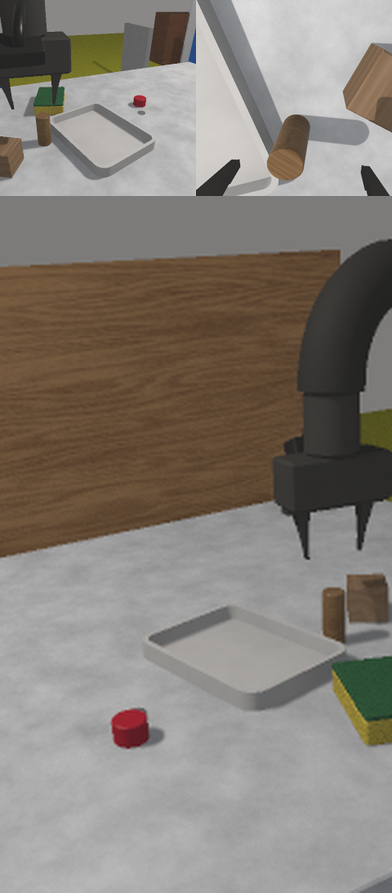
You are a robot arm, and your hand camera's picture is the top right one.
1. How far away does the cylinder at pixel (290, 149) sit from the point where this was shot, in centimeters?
approximately 16.4 cm
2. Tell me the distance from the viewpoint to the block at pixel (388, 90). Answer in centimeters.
approximately 15.7 cm
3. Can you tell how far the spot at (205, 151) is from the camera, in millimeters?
approximately 250 mm
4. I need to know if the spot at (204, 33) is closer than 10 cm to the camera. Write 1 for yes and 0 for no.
0
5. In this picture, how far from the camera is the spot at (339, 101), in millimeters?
approximately 215 mm
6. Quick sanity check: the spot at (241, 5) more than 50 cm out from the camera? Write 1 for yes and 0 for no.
0
